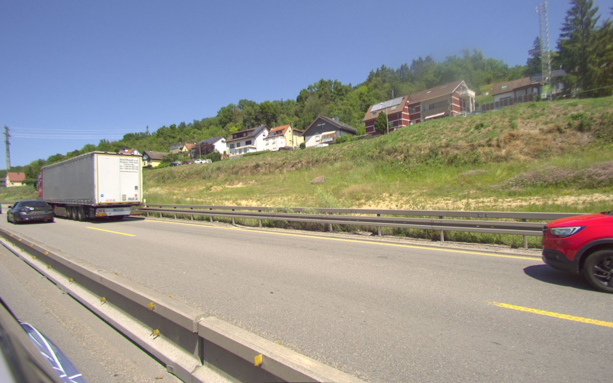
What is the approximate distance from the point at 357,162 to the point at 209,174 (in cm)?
4190

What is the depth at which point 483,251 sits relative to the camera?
7613 mm

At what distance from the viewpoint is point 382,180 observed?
1100 inches

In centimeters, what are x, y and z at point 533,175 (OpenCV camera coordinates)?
(1215, -78, 1668)

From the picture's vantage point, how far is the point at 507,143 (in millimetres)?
26589

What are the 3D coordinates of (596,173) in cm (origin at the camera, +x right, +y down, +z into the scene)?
(1372, -78, 1481)

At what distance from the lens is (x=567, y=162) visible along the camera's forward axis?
654 inches

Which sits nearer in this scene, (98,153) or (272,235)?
(272,235)

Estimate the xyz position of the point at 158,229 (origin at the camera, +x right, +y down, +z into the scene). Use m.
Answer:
(-6.66, 1.77, 14.78)

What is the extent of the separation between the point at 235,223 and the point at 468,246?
434 inches

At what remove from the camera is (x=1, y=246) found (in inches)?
396

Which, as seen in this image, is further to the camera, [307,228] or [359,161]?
[359,161]

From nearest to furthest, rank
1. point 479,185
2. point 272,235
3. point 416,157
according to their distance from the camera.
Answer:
point 272,235
point 479,185
point 416,157

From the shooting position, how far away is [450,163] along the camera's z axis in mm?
27313

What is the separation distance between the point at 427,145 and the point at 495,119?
6.62m

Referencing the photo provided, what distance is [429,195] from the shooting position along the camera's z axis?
1935cm

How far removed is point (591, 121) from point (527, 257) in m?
26.6

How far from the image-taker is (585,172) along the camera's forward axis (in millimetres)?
15176

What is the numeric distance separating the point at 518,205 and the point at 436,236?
5.71 metres

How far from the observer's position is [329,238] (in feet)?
34.9

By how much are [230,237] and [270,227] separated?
10.5ft

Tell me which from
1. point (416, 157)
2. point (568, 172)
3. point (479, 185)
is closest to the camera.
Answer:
point (568, 172)

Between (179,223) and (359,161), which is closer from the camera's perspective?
(179,223)
